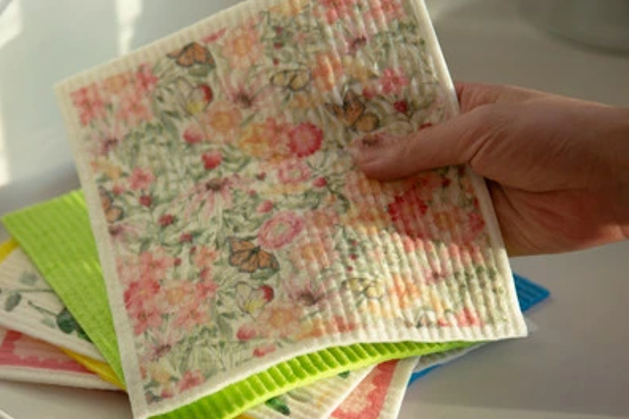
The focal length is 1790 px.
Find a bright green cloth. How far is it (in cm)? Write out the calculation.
Pixel: (92, 310)
Opposite edges: (3, 221), (467, 345)
Size in pixels = √((467 − 3)² + (345 − 221)²) = 480 px
True size ≈ 24.5 cm
Depth = focal length × true size ÷ size in pixels = 1790 × 24.5 ÷ 480 = 91.4 cm
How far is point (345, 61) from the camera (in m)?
0.89
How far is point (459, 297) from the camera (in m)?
0.86
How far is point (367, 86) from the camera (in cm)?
88.7
